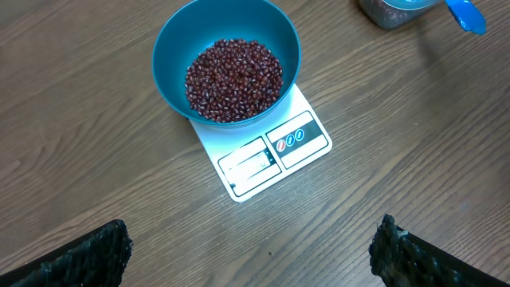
**Question:** Before approaching the blue bowl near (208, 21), how far must I move horizontally and vertically to be lined up?
(A) 2.4 inches right, 2.7 inches down
(B) 2.4 inches right, 2.7 inches up
(C) 2.4 inches left, 2.7 inches up
(D) 2.4 inches left, 2.7 inches down
**Answer:** C

**Question:** Say how far the tool tip is from the white scale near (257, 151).
(A) 21.3 inches
(B) 4.5 inches
(C) 46.3 inches
(D) 9.8 inches
**Answer:** D

**Question:** What is the distance between the camera and the blue bowl?
(A) 13.1 inches
(B) 3.5 inches
(C) 6.7 inches
(D) 1.8 inches
**Answer:** A

